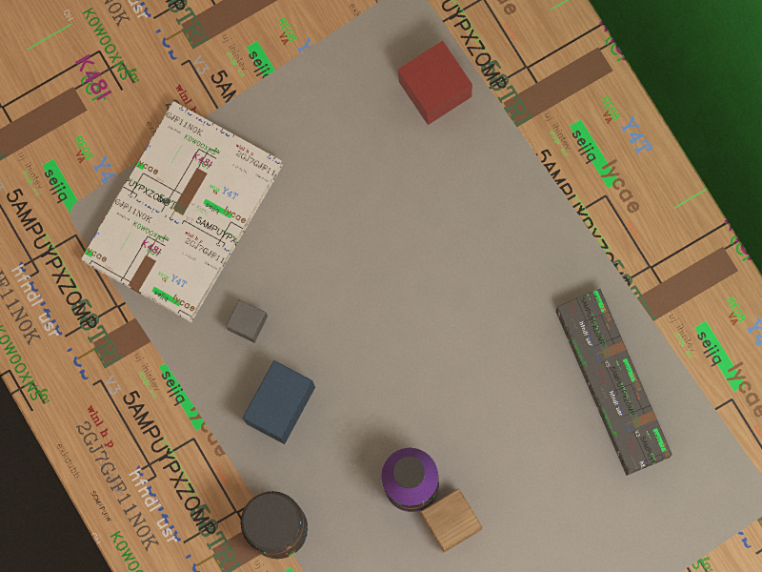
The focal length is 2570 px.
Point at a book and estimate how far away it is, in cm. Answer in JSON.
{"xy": [182, 212], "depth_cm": 265.7}
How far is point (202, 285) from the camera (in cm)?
264.4
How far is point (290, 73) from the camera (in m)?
2.699
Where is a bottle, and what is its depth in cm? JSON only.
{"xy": [411, 480], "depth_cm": 248.6}
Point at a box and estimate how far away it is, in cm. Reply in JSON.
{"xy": [279, 401], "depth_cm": 258.5}
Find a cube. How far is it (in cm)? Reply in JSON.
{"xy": [246, 320], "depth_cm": 262.6}
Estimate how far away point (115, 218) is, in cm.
265.8
